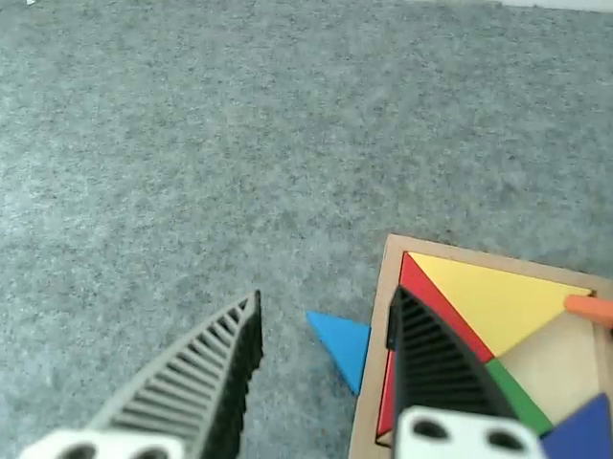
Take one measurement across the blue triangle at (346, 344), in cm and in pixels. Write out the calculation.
Actual size ≈ 2.3 cm
Endpoints: (330, 354), (369, 330)
Size in pixels = √((369 − 330)² + (354 − 330)²) = 46 px
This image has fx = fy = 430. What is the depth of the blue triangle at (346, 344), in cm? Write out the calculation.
Distance from the camera = focal length × actual size ÷ size in pixels = 430 × 2.3 ÷ 46 = 21.5 cm
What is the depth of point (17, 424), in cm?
20.1
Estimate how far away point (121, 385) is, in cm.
21.1
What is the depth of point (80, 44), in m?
0.358
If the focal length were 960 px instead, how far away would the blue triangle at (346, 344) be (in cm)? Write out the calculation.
Distance from the camera = focal length × actual size ÷ size in pixels = 960 × 2.3 ÷ 46 = 48.0 cm
